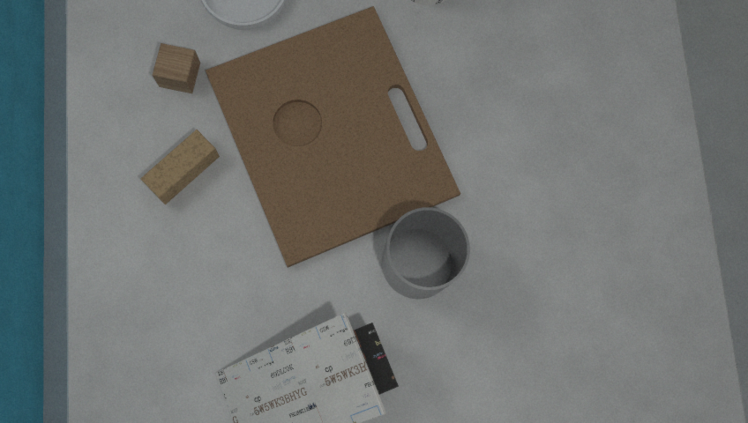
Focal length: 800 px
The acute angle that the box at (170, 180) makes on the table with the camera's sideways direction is 44 deg.
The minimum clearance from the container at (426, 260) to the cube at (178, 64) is 9 inches.
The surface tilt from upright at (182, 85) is 1 deg.
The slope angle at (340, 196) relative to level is 0 deg.
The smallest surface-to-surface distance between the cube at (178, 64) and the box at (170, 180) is 2 inches.
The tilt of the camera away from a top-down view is 12 deg.
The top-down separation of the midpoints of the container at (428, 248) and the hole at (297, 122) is 7 inches.
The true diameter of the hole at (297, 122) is 2 inches.
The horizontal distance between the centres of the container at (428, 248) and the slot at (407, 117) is 5 inches.
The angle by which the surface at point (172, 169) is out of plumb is 90 deg.
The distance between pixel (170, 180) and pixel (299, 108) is 5 inches.
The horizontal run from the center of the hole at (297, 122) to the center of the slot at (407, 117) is 4 inches.
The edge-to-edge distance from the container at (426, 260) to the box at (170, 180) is 7 inches.
